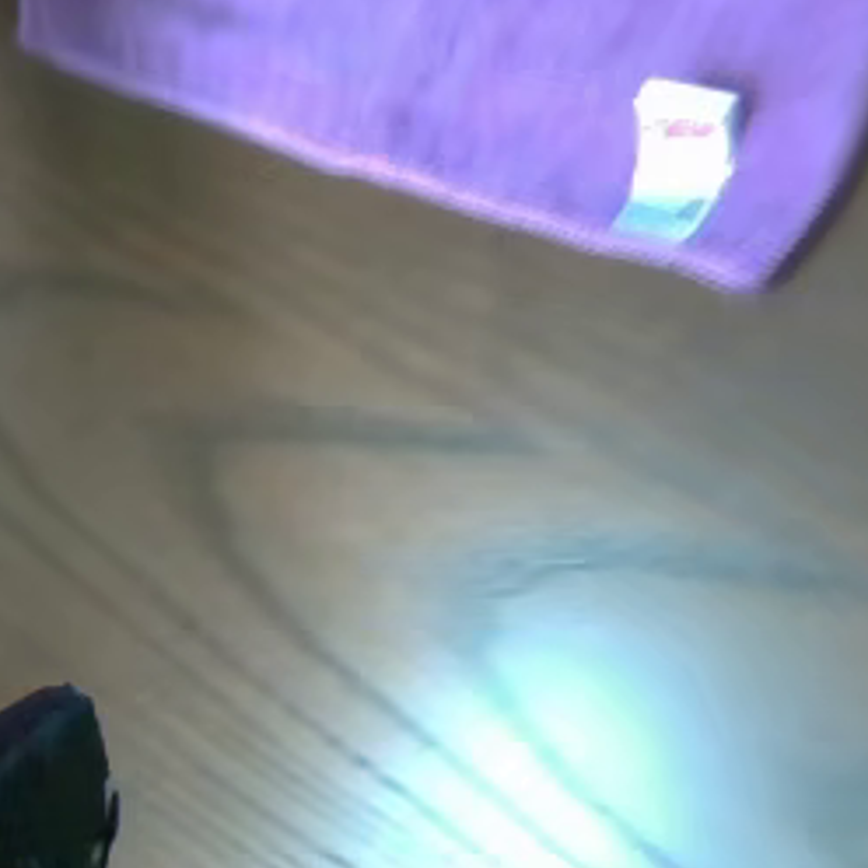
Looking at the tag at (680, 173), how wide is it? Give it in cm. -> 2.1 cm.
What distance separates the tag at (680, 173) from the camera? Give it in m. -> 0.259 m.
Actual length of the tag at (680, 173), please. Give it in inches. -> 1.4 in.
